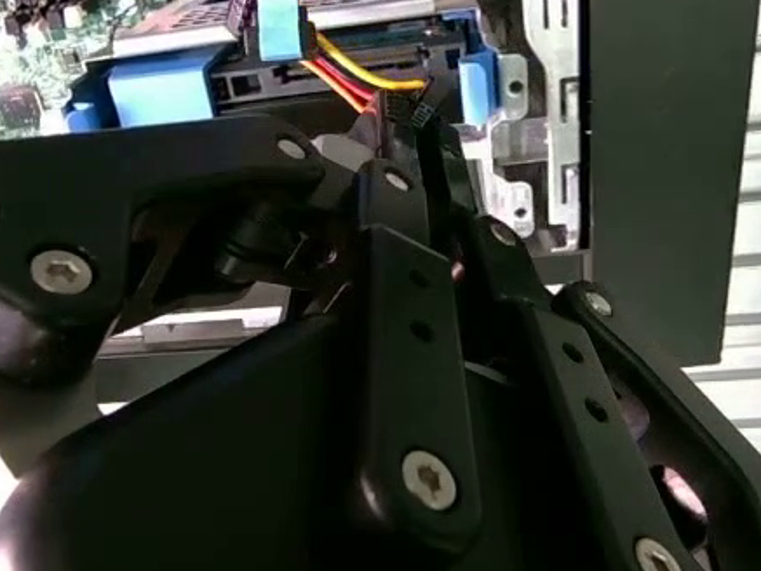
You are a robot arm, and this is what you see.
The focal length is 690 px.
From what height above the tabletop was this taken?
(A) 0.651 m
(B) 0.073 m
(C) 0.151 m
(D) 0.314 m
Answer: D
